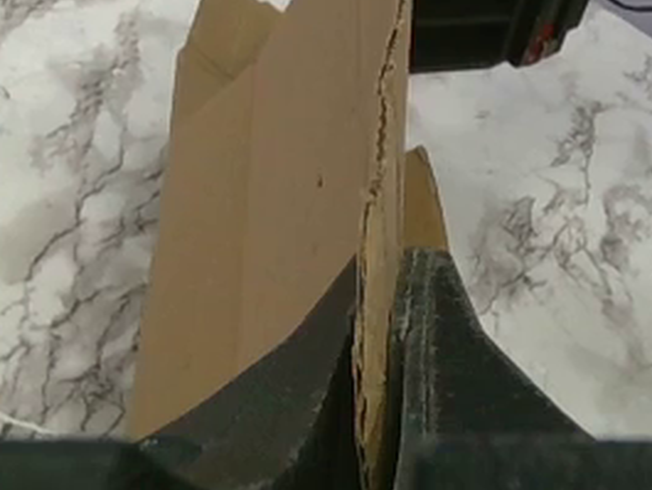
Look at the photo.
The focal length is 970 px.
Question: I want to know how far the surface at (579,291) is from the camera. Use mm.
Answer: 467 mm

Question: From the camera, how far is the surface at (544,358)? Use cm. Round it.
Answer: 42 cm

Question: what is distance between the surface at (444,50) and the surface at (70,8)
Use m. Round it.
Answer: 0.21 m

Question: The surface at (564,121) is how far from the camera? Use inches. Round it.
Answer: 23 in

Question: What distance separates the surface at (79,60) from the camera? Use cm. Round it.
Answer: 45 cm

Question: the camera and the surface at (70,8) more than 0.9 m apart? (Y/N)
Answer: N

